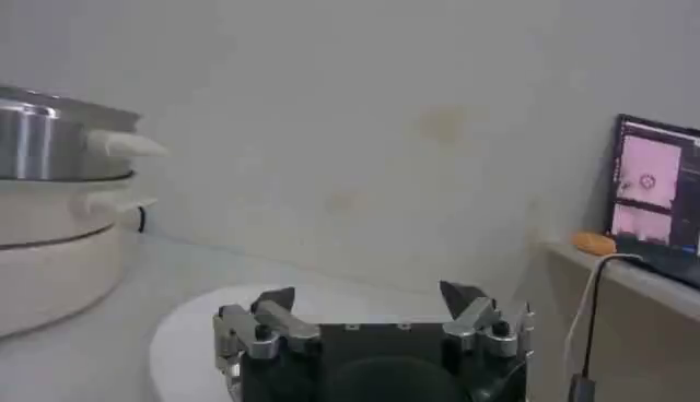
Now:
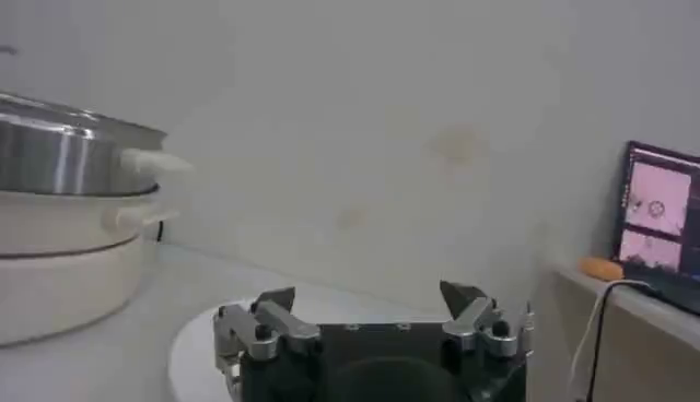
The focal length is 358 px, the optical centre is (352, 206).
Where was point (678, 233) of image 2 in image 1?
[669, 205]
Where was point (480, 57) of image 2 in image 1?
[468, 31]
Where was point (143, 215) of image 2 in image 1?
[117, 201]
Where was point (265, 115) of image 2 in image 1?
[247, 97]
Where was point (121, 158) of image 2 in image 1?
[89, 140]
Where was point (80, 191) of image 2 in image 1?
[46, 176]
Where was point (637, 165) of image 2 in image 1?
[627, 139]
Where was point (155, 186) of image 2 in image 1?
[130, 172]
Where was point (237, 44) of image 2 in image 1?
[215, 22]
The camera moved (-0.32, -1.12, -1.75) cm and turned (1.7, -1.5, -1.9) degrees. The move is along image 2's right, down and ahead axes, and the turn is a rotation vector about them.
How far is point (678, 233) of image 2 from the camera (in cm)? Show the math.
In image 1: (669, 205)
Lens distortion: small
With the camera's turn undone = (669, 205) rotated by (-1.7, 1.5, 1.9) degrees = (686, 227)
Shift in x = 686 − 678 = 8 px, too small to triangulate
Estimated depth ≈ 61.7 cm
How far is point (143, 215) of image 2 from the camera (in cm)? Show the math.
In image 1: (117, 201)
Lens distortion: small
With the camera's turn undone = (117, 201) rotated by (-1.7, 1.5, 1.9) degrees = (130, 204)
Shift in x = 130 − 143 = -13 px
Pixels from centre = 130 − 352 = -222 px
Depth = (focal length × move right − pixels from centre × move ahead) ÷ shift = (358 × (-0.32) − (-222) × (-1.75)) ÷ (-13) = (-114.56 − 388.5) ÷ (-13) = -503.06 ÷ (-13) = 38.7 cm
